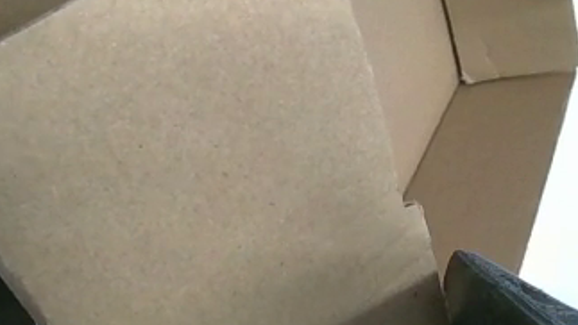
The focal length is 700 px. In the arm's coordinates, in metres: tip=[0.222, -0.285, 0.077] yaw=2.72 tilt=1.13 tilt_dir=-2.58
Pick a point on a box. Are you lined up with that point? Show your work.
Box: at (213, 34)
Spot straight below the gripper: (234, 251)
Gap right in the picture ≈ -0.037 m
Gap up in the picture ≈ 0.038 m
Picture right, in the arm's axes = (cos(yaw), sin(yaw)) = (cos(2.72), sin(2.72)) = (-0.912, 0.409)
Picture up, in the arm's axes = (-sin(yaw), cos(yaw)) = (-0.409, -0.912)
Move = gap right × picture right + gap up × picture up = -0.037 × (-0.912, 0.409) + 0.038 × (-0.409, -0.912) = (0.018, -0.050) m
New position = tip + move = (0.222, -0.285) + (0.018, -0.050) = (0.240, -0.335) m
Distance to move = √(0.018² + (-0.050)²) = 0.053 m
Lined up (within 0.02 m)? 0.053 ≥ 0.02, so no
